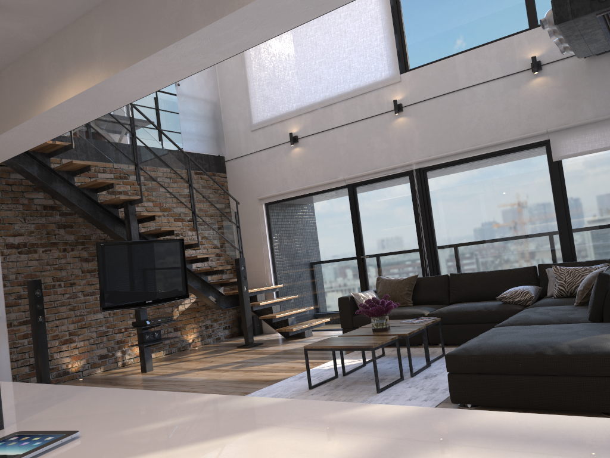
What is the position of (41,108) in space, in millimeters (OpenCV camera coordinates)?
(-1752, -856, 3511)

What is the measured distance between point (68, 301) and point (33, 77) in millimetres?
3431

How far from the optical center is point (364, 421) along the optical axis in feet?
3.20

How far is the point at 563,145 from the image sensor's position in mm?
5773

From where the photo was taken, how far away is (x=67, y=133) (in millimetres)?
6492

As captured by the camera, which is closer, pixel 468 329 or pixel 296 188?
pixel 468 329

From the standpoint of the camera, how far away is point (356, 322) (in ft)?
19.6

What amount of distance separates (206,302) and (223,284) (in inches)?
13.8

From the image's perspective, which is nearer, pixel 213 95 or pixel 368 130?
pixel 368 130

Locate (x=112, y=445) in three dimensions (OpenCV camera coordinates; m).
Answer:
(-0.37, 0.40, 1.02)

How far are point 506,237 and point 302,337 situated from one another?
3018mm

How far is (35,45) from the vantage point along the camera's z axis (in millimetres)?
3500

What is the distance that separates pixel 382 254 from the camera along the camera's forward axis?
7.21 m

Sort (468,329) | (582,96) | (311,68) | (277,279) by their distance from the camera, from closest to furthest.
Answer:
(468,329) < (582,96) < (311,68) < (277,279)

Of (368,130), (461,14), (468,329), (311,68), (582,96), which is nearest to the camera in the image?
(468,329)

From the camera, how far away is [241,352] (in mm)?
6740

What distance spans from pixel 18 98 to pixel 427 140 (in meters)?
4.66

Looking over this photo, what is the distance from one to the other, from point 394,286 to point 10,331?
4.31 metres

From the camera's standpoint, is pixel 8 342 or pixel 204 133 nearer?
pixel 8 342

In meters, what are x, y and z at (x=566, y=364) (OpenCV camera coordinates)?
(1.43, 0.70, 2.89)

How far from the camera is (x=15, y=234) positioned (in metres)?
5.89

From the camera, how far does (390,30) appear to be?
693 cm

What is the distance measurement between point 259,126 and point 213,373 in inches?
167
